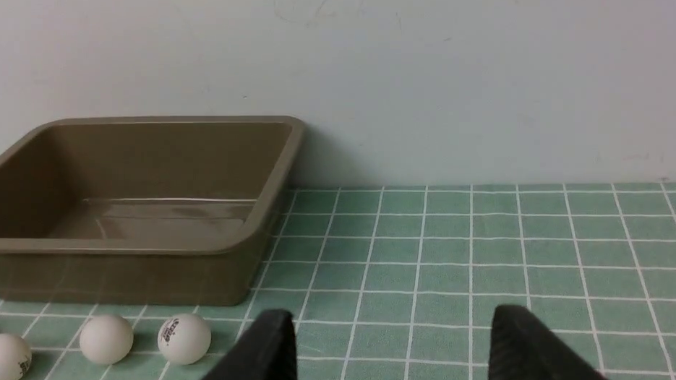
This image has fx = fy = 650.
Would panning the wrist camera slightly left bring the olive-brown plastic box at x=118, y=212 nearer the image centre?
Answer:
Yes.
Which way should the camera pan to push the ball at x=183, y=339 further from the centre of the view, left or right?
Answer:
Right.
Turning the photo upside down by spinning it 180 degrees, on which side would the olive-brown plastic box at x=118, y=212 appear, left or right?
Answer:
Right.
